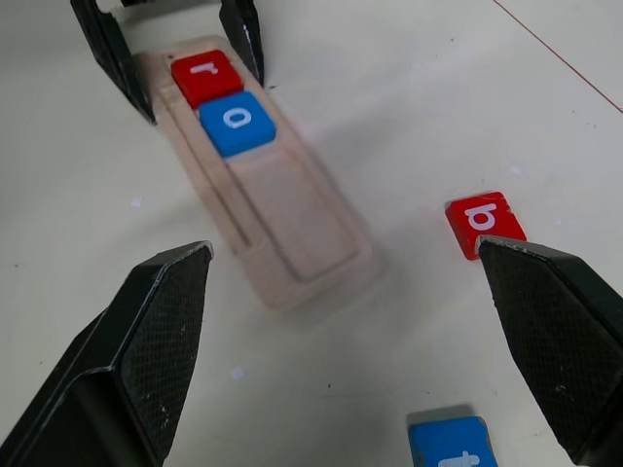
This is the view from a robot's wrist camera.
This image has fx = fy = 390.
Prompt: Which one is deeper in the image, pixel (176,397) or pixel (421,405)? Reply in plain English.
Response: Pixel (421,405), I'd say.

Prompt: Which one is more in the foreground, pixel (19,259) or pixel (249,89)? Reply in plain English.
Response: That's pixel (19,259).

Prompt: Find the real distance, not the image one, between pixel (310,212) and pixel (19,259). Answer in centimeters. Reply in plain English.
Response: My estimate is 13.8cm.

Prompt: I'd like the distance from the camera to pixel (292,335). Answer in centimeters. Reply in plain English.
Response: I'd say 17.2cm.

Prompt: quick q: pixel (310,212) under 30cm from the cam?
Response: Yes.

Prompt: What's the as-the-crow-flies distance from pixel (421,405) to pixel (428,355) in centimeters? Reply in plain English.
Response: The distance is about 2.2cm.

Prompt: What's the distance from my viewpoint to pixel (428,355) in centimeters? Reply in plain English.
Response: Somewhere near 17.5cm.

